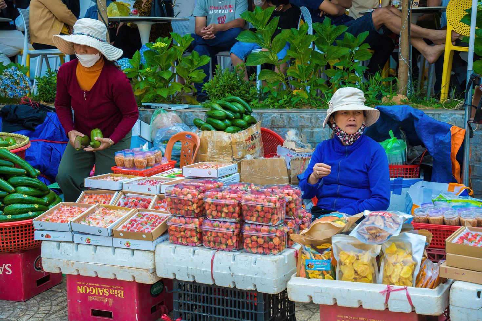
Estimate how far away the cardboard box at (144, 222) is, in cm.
318.9
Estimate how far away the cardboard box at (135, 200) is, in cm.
379.3
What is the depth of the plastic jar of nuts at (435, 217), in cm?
331.1
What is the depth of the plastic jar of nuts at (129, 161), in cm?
417.6
